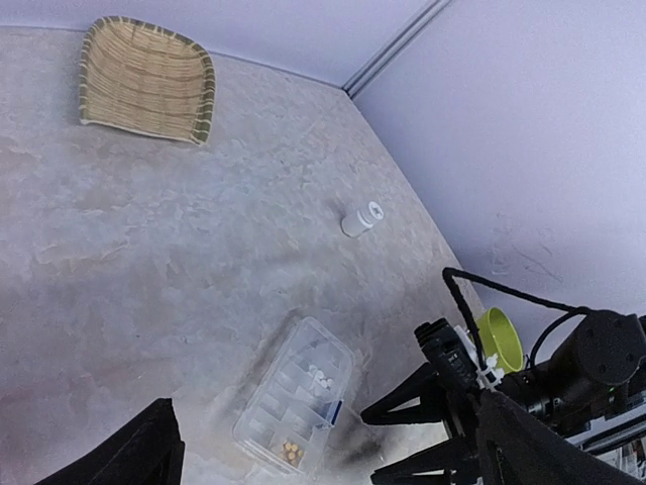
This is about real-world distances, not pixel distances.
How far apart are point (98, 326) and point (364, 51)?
2.430 feet

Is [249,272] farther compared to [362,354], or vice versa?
[362,354]

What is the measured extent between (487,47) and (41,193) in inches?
30.84

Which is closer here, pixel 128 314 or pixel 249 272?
pixel 128 314

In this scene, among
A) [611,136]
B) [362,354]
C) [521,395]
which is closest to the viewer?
[521,395]

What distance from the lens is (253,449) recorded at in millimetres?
229

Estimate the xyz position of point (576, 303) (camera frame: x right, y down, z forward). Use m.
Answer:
(0.502, 0.120, 0.580)

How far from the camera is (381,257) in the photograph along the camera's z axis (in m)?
0.478

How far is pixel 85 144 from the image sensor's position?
265 millimetres

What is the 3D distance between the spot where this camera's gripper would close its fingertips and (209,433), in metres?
0.167

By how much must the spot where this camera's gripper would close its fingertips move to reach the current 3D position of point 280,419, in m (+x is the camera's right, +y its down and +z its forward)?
(-0.036, 0.089, 0.163)

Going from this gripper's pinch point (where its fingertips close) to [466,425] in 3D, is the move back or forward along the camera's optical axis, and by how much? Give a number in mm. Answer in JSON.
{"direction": "forward", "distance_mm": 129}

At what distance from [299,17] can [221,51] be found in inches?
5.88

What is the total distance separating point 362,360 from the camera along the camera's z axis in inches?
13.85

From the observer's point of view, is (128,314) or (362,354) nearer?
(128,314)

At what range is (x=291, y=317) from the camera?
1.060ft

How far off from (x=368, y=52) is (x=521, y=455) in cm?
81.4

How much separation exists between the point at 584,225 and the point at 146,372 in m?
0.718

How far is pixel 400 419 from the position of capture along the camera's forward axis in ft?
0.932

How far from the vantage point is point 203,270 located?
289 mm

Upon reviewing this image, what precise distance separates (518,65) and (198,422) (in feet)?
2.539

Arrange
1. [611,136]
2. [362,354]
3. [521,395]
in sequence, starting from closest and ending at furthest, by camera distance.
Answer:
1. [521,395]
2. [362,354]
3. [611,136]

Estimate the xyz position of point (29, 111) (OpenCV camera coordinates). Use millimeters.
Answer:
(-273, -122, 235)

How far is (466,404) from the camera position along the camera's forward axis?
0.774 feet

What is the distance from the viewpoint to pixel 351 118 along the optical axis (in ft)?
2.258

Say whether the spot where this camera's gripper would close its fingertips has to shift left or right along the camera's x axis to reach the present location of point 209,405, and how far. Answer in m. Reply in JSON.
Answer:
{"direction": "left", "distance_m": 0.083}

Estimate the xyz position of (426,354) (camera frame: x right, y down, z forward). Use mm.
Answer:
(68, 74, 225)
